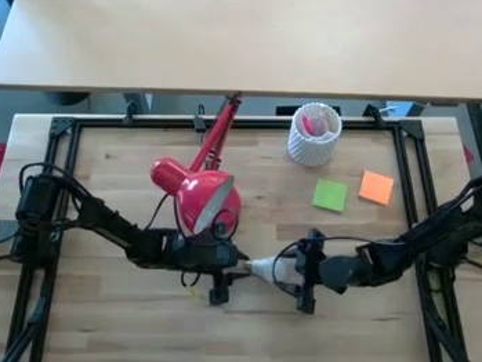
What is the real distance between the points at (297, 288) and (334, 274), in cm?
13.8
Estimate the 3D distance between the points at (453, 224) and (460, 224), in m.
0.01
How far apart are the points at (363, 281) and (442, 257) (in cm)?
17.0
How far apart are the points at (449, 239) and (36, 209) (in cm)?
76.5
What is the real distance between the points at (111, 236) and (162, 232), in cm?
13.2
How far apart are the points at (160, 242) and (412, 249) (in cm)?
47.7
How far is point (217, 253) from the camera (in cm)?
91.9
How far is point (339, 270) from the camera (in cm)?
81.8
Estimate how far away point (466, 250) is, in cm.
88.8
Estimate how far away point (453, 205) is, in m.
0.71
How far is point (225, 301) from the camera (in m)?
0.93
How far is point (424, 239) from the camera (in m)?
0.76
